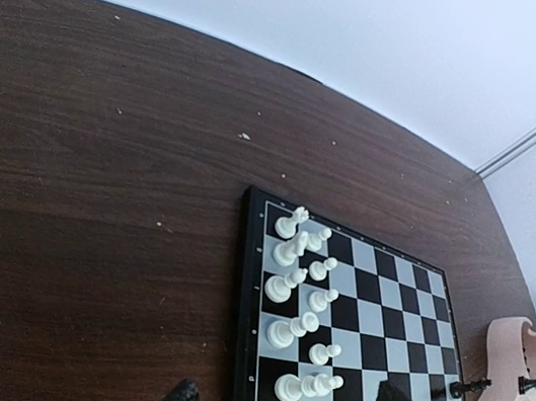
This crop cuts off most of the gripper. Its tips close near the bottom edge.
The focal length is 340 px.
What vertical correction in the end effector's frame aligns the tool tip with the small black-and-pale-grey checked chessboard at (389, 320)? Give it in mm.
down 121 mm

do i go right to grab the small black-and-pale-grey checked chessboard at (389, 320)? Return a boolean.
true

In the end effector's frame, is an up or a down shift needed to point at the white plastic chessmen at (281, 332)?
down

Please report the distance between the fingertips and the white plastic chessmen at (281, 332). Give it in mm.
132 mm

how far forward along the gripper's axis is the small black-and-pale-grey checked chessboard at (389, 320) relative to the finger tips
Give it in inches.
6.8 in

